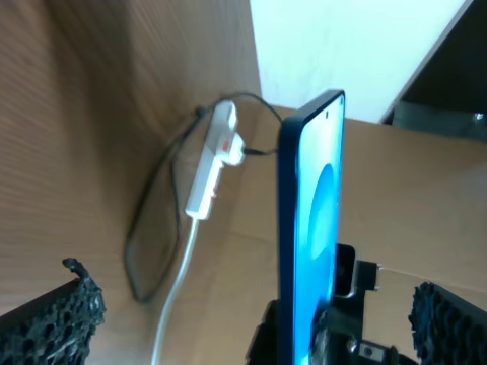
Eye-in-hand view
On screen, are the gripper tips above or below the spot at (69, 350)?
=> above
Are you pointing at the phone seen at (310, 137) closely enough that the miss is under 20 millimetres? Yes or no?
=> no
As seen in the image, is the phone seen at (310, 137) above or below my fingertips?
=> above
